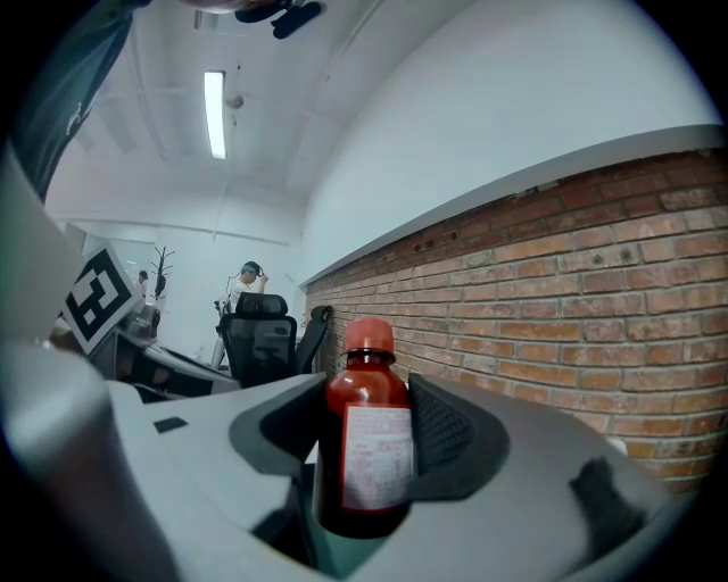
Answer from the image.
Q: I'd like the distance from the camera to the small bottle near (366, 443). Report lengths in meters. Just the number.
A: 0.063
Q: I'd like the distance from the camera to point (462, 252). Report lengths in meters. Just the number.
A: 0.582
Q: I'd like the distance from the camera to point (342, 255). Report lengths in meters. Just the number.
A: 1.170
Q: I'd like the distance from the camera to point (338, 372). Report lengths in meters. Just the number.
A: 1.378
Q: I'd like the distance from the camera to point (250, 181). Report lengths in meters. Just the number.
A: 2.383
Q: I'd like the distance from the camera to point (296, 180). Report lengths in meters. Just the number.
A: 2.465
